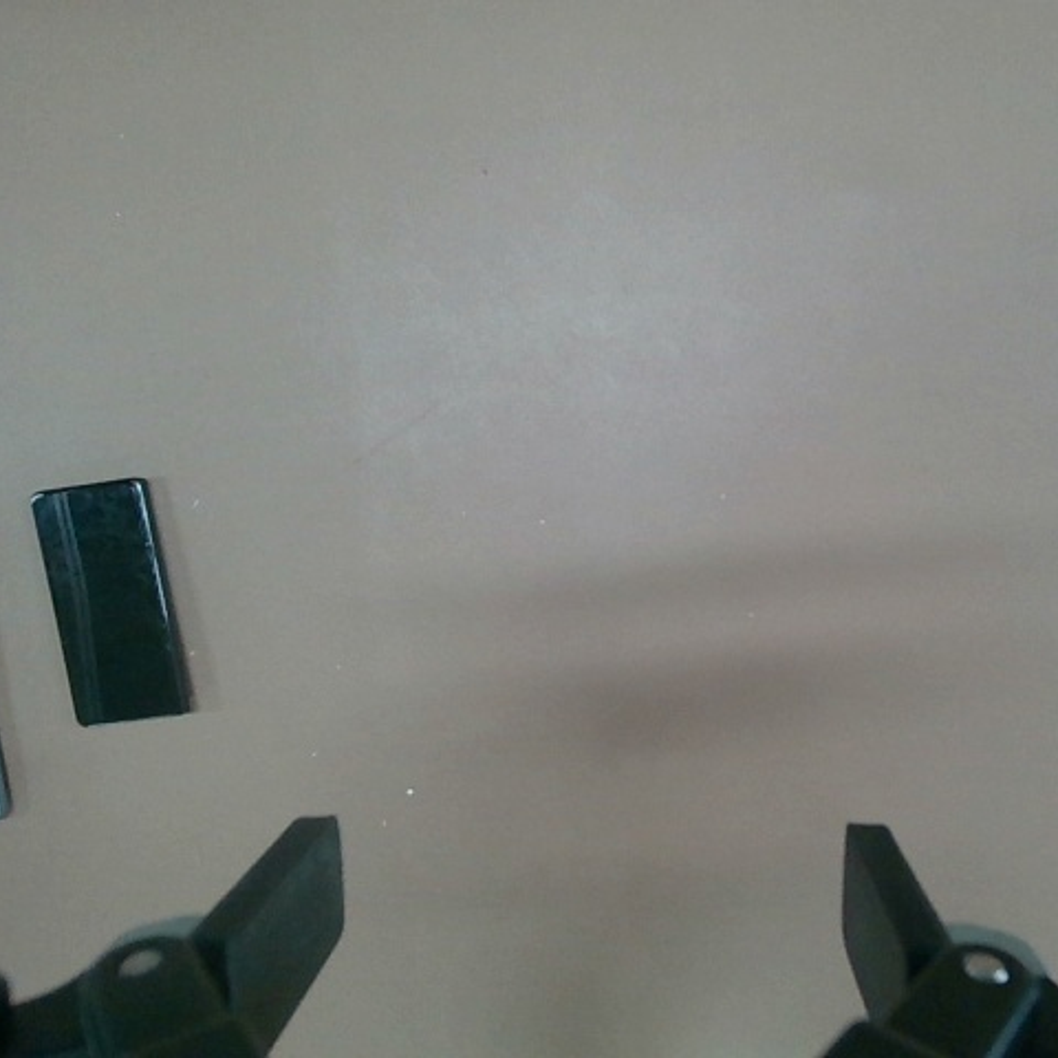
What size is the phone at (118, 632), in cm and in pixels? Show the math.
True size: about 15.7 cm
Edge pixels: (88, 486), (137, 719)
Size in the image = sqrt((137 - 88)^2 + (719 - 486)^2) = 238 px
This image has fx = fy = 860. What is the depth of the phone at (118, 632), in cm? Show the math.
Distance = focal length * true size / size in the image = 860 * 15.7 / 238 = 56.7 cm
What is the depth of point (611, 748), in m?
0.57
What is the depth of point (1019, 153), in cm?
52.9
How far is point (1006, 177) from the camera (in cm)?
53.1
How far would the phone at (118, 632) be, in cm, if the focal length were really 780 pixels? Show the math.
Distance = focal length * true size / size in the image = 780 * 15.7 / 238 = 51.5 cm
